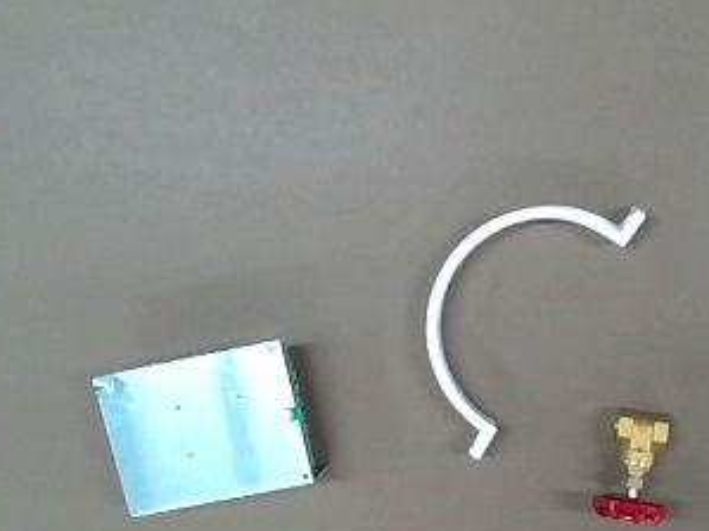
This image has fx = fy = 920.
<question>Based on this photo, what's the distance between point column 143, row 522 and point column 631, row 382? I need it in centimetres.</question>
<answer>36.1 cm.</answer>
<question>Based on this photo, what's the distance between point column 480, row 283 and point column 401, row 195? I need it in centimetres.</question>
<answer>7.9 cm.</answer>
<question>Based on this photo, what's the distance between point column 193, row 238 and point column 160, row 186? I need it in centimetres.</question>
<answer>4.1 cm.</answer>
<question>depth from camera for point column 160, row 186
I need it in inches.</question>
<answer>26.0 in.</answer>
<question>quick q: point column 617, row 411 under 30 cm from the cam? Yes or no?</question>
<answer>No.</answer>
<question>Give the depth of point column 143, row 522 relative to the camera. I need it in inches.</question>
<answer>26.6 in.</answer>
